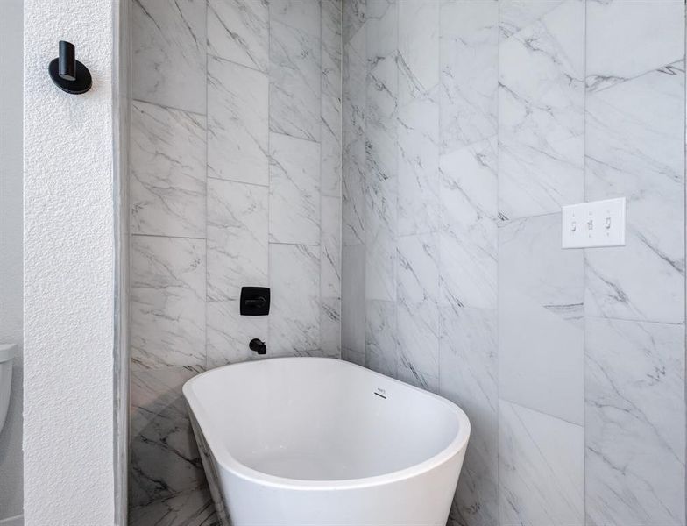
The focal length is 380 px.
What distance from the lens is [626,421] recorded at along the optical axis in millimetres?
946

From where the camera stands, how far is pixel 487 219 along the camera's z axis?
1326 millimetres

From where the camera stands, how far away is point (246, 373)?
181 cm

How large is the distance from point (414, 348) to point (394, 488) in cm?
85

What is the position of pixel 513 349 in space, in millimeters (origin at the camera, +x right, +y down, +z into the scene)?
(552, 280, 1235)

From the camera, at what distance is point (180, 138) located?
5.88 feet

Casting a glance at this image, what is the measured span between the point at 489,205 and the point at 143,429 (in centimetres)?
171

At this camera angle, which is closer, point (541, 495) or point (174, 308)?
point (541, 495)

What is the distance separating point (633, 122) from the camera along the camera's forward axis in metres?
0.94

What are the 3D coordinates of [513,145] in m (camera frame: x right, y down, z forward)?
(0.55, -0.38, 1.24)

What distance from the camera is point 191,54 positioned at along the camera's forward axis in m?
1.82

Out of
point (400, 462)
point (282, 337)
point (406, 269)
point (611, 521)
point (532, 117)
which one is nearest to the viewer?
point (611, 521)

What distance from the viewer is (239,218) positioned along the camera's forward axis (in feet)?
6.33

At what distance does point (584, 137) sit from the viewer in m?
1.05

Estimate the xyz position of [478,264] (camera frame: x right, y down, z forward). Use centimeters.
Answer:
(48, 0, 136)

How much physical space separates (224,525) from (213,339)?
81 centimetres

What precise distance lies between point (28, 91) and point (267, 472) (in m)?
1.55

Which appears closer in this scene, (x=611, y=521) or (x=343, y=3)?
(x=611, y=521)

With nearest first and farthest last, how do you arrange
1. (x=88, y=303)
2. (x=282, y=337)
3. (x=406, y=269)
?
1. (x=88, y=303)
2. (x=406, y=269)
3. (x=282, y=337)

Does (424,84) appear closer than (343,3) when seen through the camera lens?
Yes

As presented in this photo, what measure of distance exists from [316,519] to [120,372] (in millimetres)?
528

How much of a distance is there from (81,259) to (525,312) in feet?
3.90

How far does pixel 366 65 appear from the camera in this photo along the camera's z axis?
202 centimetres
